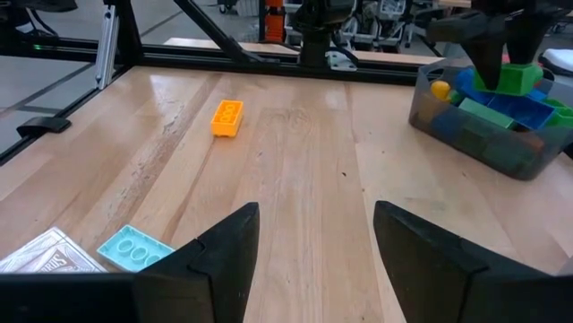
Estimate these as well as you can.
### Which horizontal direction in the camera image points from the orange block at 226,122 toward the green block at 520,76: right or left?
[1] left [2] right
2

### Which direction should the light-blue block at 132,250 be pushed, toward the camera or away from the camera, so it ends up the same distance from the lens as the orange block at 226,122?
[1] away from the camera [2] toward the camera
1

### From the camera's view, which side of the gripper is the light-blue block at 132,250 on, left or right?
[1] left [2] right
1

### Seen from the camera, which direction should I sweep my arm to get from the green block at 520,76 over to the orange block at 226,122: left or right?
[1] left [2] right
1

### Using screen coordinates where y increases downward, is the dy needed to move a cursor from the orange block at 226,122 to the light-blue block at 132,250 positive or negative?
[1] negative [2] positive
2

